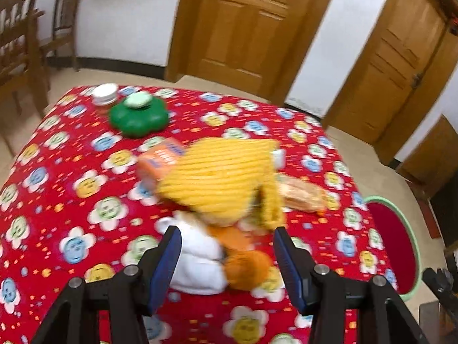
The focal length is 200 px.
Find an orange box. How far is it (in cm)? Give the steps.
Location: (161, 158)
Opposite edges: (141, 180), (174, 138)
Apparent span = sqrt((174 - 141)^2 + (180 - 138)^2) = 53 px
Physical span ≈ 5.5 cm
Distance = focal length * physical span / apparent span = 200 * 5.5 / 53 = 20.8 cm
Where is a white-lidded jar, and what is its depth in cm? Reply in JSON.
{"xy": [105, 93], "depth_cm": 24.6}
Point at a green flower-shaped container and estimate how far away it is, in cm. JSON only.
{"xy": [142, 114], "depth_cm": 25.9}
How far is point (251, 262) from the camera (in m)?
0.149
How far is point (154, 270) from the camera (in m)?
0.075
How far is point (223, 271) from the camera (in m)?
0.140
